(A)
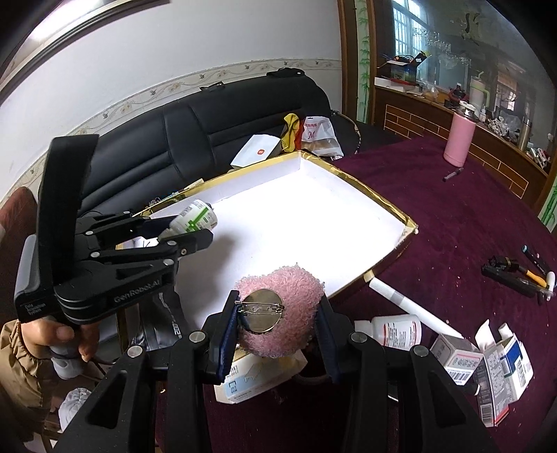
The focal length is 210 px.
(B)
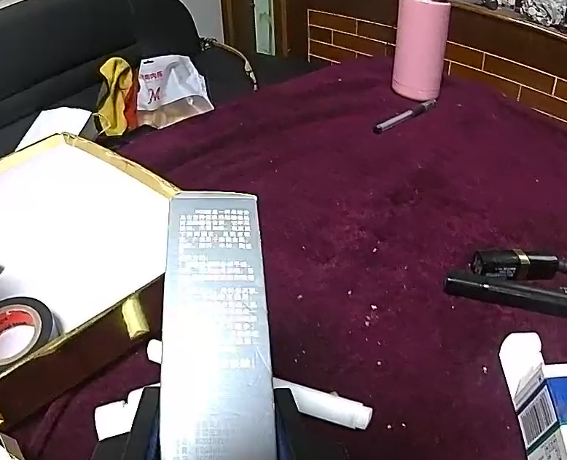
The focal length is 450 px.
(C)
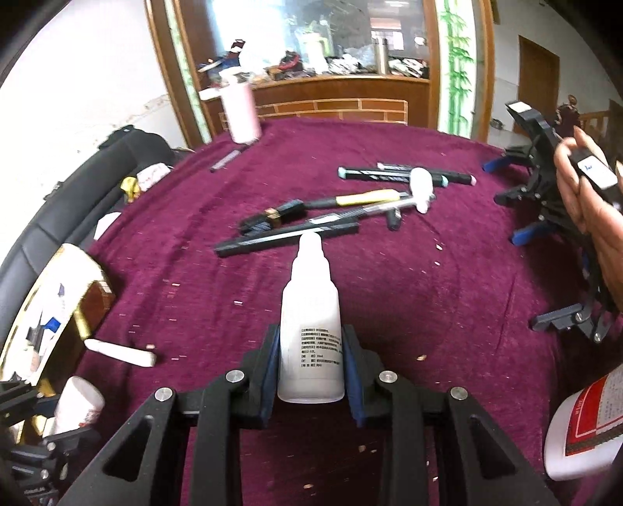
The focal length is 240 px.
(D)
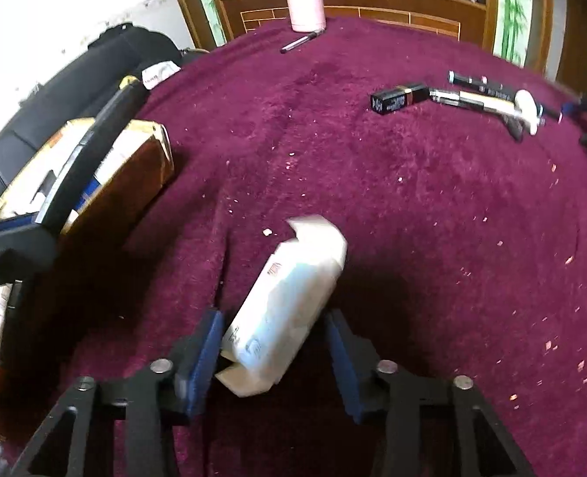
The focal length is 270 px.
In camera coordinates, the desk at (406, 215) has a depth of 16.3 centimeters.
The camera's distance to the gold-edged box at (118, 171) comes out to 15.1 centimeters.
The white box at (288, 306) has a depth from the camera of 10.1 centimeters.
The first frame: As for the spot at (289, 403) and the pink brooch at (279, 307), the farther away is the spot at (289, 403).
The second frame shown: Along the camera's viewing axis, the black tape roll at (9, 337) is 23.4 centimeters out.
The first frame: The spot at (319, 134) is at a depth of 103.2 centimeters.
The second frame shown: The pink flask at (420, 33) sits 52.3 centimeters from the camera.
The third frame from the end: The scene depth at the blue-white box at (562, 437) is 17.0 centimeters.
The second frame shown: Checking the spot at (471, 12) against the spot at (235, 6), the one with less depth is the spot at (471, 12).
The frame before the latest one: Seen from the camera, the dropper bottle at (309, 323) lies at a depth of 10.5 centimeters.
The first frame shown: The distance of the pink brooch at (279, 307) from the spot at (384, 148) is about 49.1 centimeters.
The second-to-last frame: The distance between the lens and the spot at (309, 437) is 12.4 centimeters.
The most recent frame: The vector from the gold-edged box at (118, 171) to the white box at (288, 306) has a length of 14.7 centimeters.
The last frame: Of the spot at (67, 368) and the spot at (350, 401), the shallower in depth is the spot at (350, 401).
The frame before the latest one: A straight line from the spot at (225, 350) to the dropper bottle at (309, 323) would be 10.1 centimeters long.
